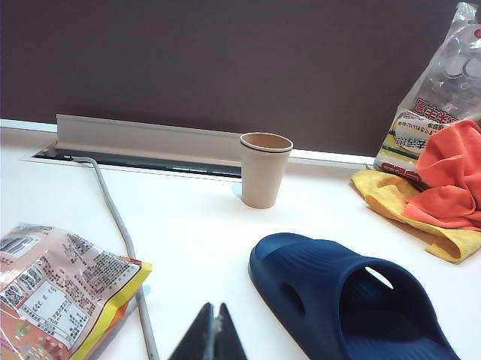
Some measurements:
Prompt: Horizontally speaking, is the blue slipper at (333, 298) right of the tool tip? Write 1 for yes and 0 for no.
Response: 1

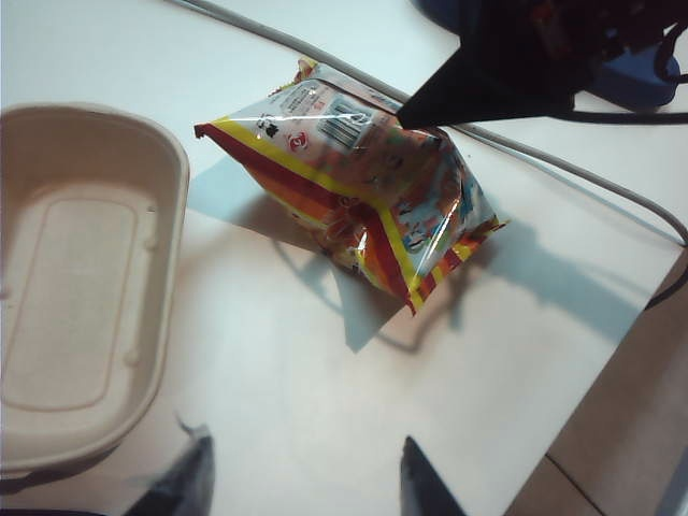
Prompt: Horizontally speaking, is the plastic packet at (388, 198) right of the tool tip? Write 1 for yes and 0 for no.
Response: 1

